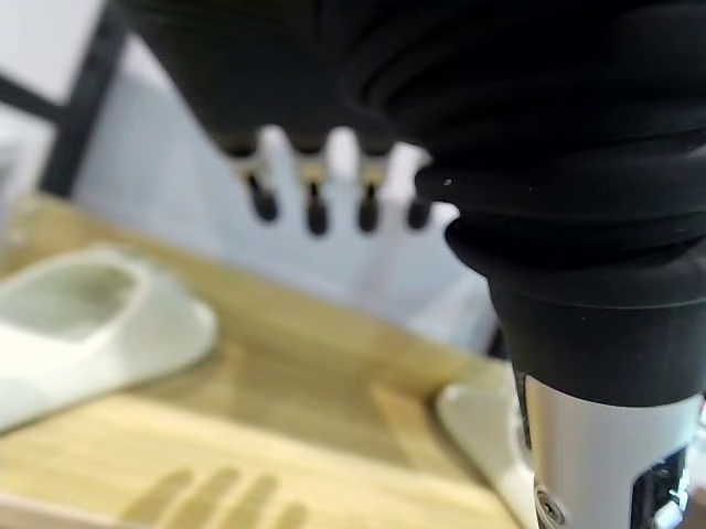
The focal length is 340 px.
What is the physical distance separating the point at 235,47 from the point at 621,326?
0.10 metres

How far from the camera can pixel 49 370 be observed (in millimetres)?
171

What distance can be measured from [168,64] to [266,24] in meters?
0.03

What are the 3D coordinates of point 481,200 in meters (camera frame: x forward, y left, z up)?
(0.065, -0.023, 0.016)

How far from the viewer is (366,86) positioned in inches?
2.74

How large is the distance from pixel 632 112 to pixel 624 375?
0.176 feet

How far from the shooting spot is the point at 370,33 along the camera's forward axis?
2.37 inches

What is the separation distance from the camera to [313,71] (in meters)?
0.08

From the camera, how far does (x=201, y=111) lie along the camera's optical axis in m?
0.09

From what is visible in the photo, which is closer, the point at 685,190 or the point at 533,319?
the point at 685,190

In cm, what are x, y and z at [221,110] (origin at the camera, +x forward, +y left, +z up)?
(9.3, 3.7, 4.7)

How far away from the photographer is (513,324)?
0.286 feet

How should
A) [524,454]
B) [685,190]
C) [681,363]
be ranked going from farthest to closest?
[524,454] > [681,363] > [685,190]

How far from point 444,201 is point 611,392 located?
0.06 meters

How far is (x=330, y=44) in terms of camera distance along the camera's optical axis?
0.07 metres

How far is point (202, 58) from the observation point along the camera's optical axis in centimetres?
7.6

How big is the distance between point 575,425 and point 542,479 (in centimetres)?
3.9

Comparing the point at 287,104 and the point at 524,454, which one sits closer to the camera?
the point at 287,104

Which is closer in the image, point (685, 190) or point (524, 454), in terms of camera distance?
point (685, 190)

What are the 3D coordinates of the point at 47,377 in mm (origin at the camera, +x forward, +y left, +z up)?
(171, 155, -46)

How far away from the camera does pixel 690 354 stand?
7.3 cm

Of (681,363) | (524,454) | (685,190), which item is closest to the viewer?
(685,190)

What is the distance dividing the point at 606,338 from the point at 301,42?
0.288 ft
